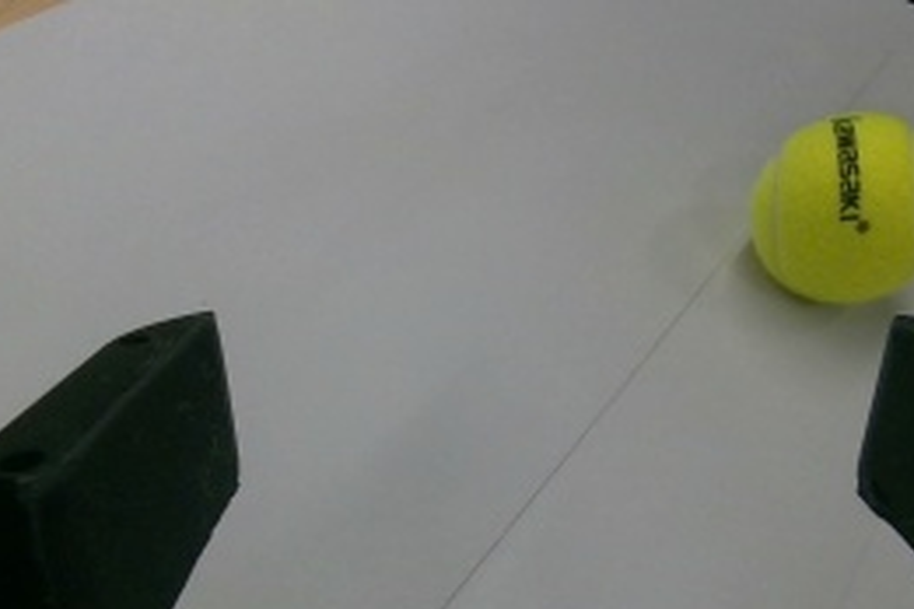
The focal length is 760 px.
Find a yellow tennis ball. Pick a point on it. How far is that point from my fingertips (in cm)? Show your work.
Where the fingertips would meet: at (534, 387), depth ≈ 10.8 cm
Yellow tennis ball: at (852, 194), depth ≈ 24.6 cm
Ahead = object depth − fingertip depth = 24.6 − 10.8 = 13.8 cm
Right of the fingertips ≈ 11.0 cm
Down from the fingertips ≈ -6.9 cm
Distance = √(ahead² + right² + down²) = √(13.8² + 11.0² + (-6.9)²) = 18.9 cm
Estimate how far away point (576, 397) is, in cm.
25.1
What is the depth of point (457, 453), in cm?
23.3
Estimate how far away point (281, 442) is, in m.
0.23
